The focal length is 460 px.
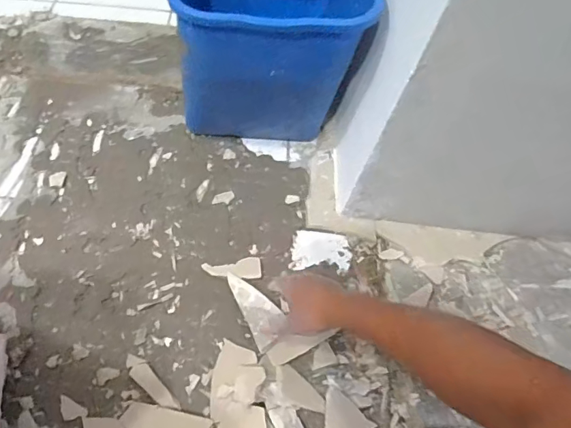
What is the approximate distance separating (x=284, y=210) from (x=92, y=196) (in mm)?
351

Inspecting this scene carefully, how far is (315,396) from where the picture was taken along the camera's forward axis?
0.668m

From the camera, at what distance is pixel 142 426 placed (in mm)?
598

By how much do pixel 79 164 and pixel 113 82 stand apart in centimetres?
23.3

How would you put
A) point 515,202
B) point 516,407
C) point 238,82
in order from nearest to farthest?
point 516,407, point 238,82, point 515,202

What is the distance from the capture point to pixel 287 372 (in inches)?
26.54

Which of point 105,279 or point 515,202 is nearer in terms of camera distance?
point 105,279

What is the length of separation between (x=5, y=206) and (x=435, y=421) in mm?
767

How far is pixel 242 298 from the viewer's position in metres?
0.709

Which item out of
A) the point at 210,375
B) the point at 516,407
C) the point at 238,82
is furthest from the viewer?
the point at 238,82

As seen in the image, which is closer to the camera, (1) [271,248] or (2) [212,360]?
(2) [212,360]

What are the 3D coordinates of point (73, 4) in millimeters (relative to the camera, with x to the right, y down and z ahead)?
(-538, -532, 1071)

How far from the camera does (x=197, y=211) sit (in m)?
0.804

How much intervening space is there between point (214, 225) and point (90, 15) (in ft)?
2.217

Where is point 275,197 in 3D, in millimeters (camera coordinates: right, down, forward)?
(-26, -31, 846)

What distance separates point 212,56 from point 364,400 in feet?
1.811

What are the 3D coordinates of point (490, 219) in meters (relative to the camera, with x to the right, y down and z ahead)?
(0.382, 0.009, 0.969)

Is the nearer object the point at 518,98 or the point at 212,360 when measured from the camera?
the point at 212,360

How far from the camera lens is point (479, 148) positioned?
0.917 meters

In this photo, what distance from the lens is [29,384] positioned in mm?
601

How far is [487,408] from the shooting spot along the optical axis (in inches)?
16.01

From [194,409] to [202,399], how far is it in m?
0.017

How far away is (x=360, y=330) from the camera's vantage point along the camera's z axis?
0.523 meters
